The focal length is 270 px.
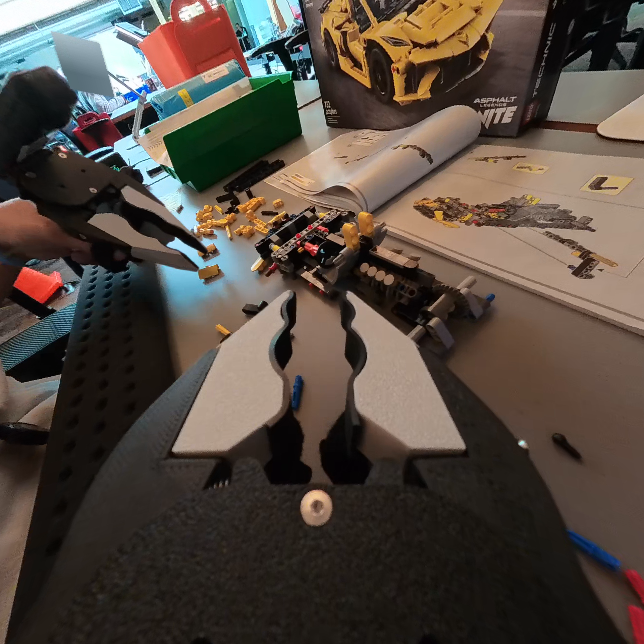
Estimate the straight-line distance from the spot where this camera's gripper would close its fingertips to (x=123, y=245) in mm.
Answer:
234

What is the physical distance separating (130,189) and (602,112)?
544mm

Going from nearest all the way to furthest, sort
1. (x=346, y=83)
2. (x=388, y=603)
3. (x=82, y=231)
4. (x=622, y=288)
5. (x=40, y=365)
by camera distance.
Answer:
(x=388, y=603)
(x=622, y=288)
(x=82, y=231)
(x=40, y=365)
(x=346, y=83)

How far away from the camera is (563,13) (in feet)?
0.87

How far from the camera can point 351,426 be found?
0.241 feet

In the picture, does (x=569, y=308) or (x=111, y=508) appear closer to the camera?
(x=111, y=508)

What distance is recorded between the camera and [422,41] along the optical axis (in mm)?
344

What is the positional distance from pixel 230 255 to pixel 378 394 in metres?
0.32

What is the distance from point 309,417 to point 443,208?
9.59 inches

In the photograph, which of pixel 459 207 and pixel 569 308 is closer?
pixel 569 308

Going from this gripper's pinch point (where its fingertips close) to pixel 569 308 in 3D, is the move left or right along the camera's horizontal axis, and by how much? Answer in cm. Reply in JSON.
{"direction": "right", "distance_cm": 16.4}

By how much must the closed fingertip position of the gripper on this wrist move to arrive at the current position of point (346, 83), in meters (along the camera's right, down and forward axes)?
(0.043, -0.399, 0.317)

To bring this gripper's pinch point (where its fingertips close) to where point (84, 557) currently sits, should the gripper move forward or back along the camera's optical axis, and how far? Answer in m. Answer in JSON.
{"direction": "back", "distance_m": 0.105}

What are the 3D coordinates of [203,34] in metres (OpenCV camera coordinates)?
(-0.467, -1.127, 1.060)

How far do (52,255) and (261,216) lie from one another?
0.807 feet

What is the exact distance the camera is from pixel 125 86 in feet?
10.97

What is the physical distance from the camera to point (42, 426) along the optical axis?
0.23 metres

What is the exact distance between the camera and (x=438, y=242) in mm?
249

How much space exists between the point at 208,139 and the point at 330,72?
0.821ft

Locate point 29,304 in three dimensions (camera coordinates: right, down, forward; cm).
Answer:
(-61.1, -3.7, 56.4)

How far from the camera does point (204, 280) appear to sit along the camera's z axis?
0.33 m

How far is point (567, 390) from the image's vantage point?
14.9 cm

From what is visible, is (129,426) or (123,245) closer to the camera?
(129,426)

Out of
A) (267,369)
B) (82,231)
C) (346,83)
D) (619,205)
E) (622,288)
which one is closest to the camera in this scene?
(267,369)

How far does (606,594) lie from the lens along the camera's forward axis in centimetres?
10.3

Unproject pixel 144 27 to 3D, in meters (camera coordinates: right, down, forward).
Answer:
(-2.710, -4.504, 4.130)

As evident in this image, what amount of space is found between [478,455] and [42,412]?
34.5 cm
